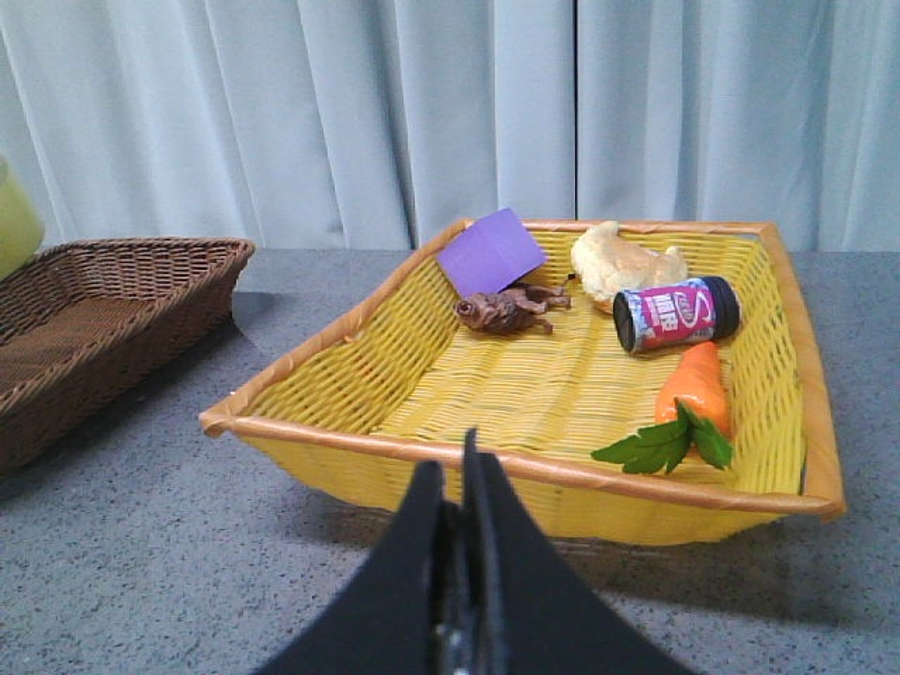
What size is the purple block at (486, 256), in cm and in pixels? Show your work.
Real span: about 7.9 cm
Edge pixels: (451, 280), (526, 230)
Span in pixels = sqrt((526 - 451)^2 + (280 - 230)^2) = 90 px
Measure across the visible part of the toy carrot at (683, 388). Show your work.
Real span: about 3.4 cm
Edge pixels: (661, 388), (723, 388)
Span in pixels = 723 - 661 = 62 px
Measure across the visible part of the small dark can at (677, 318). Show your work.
Real span: about 4.2 cm
Edge pixels: (672, 285), (681, 342)
Span in pixels = sqrt((681 - 672)^2 + (342 - 285)^2) = 58 px
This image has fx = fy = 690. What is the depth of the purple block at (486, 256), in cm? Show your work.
Depth = focal length * real span / span in pixels = 690 * 7.9 / 90 = 60.6 cm
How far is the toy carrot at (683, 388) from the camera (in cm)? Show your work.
Depth = focal length * real span / span in pixels = 690 * 3.4 / 62 = 37.8 cm
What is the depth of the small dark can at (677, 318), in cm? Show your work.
Depth = focal length * real span / span in pixels = 690 * 4.2 / 58 = 50.0 cm
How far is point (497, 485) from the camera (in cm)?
10.0
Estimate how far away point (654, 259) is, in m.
0.57
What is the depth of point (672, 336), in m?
0.50
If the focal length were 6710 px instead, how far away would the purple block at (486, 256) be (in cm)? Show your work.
Depth = focal length * real span / span in pixels = 6710 * 7.9 / 90 = 589.0 cm
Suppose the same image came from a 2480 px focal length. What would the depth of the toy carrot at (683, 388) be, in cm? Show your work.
Depth = focal length * real span / span in pixels = 2480 * 3.4 / 62 = 136.0 cm
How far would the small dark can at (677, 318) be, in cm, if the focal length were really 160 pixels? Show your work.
Depth = focal length * real span / span in pixels = 160 * 4.2 / 58 = 11.6 cm
